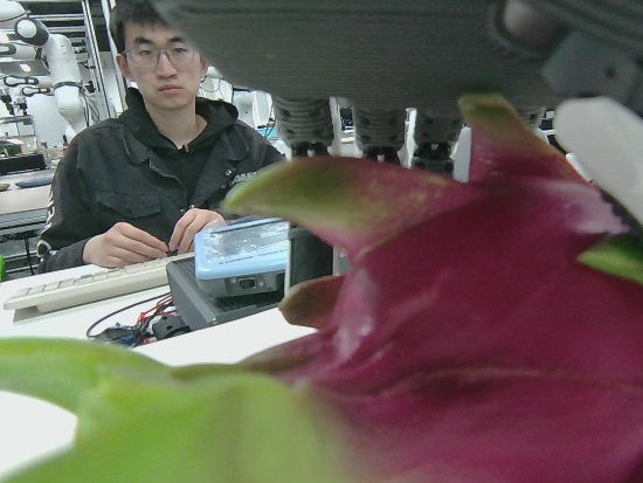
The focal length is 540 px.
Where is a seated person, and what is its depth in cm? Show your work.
Pixel: (153, 163)
Edges: (38, 242), (205, 76)
Size in pixels = sqrt((205 - 38)**2 + (242 - 76)**2) = 235 px
Physical size ~ 50.6 cm
Distance = focal length * physical size / size in pixels = 540 * 50.6 / 235 = 116.3 cm
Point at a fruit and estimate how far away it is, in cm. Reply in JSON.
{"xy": [526, 363], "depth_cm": 9.1}
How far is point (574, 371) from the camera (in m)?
0.090
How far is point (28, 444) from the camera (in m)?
0.264
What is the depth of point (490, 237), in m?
0.095
